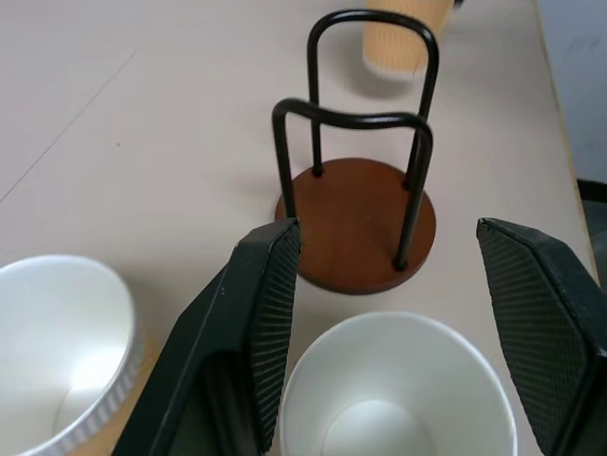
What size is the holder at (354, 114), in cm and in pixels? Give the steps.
Actual size ≈ 15.2 cm
Opposite edges: (351, 294), (357, 10)
Size in pixels = √((357 - 351)² + (294 - 10)²) = 284 px
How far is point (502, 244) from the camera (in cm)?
9.0
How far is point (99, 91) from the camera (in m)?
0.360
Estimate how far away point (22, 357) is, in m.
0.176
